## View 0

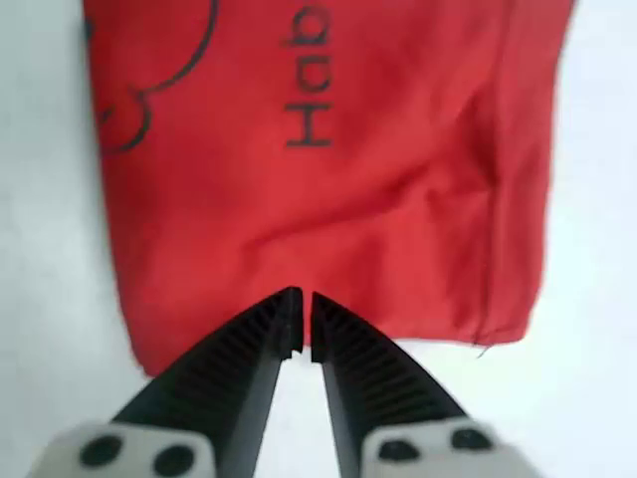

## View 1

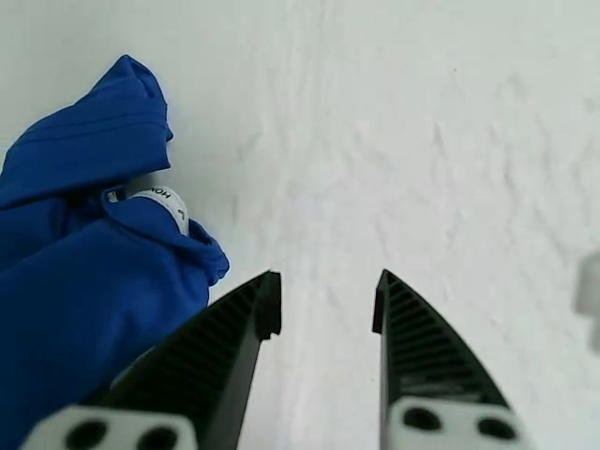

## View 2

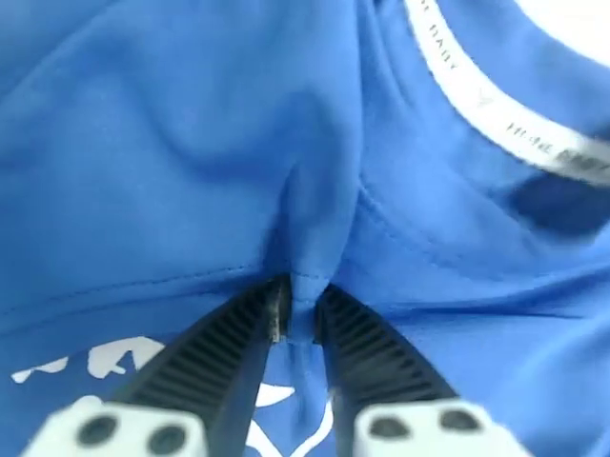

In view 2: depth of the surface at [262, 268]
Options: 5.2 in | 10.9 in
5.2 in
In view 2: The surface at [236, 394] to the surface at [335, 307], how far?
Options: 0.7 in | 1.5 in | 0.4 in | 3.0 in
1.5 in
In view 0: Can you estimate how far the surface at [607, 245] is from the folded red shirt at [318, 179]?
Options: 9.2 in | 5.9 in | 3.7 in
5.9 in
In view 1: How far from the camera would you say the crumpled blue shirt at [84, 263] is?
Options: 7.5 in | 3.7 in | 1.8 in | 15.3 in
7.5 in
